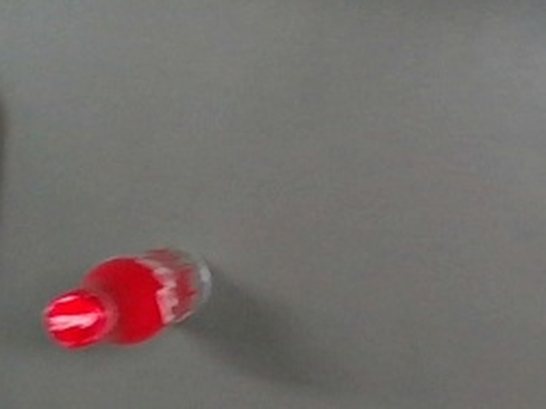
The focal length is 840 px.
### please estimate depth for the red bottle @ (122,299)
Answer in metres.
0.454 m

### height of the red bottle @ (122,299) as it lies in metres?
0.187 m

